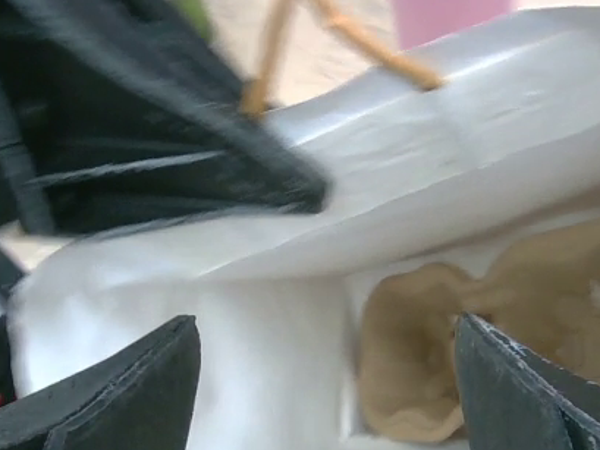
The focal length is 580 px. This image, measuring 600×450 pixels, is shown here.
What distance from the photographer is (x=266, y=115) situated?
0.522ft

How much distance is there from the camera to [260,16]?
0.62 metres

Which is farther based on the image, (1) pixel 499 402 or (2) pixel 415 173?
(2) pixel 415 173

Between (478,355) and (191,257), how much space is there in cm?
10.9

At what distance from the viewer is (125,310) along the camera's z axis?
0.20 m

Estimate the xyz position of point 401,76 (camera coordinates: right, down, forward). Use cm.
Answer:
(2.6, -3.7, 14.7)

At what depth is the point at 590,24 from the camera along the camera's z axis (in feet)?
0.44

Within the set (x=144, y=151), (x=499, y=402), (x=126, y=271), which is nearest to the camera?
(x=499, y=402)

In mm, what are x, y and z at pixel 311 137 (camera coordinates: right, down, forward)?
(3, -24, 161)

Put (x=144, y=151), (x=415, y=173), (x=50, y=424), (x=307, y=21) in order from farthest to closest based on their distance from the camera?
(x=307, y=21) > (x=415, y=173) > (x=144, y=151) > (x=50, y=424)

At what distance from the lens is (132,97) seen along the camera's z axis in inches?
5.52

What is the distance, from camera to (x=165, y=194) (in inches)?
6.57

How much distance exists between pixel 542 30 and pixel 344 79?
1.410 ft

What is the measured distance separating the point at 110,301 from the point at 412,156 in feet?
0.37

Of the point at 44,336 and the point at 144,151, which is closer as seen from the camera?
the point at 144,151

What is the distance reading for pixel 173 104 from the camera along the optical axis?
14.2 centimetres

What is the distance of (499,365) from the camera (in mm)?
106

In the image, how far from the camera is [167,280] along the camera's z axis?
210 millimetres

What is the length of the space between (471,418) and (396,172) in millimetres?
75

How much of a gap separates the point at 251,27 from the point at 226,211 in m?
0.49

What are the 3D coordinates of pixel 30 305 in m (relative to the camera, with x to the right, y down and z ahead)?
(-0.086, 0.026, 0.187)

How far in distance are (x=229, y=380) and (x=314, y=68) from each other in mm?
390

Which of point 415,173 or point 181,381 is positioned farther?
point 415,173
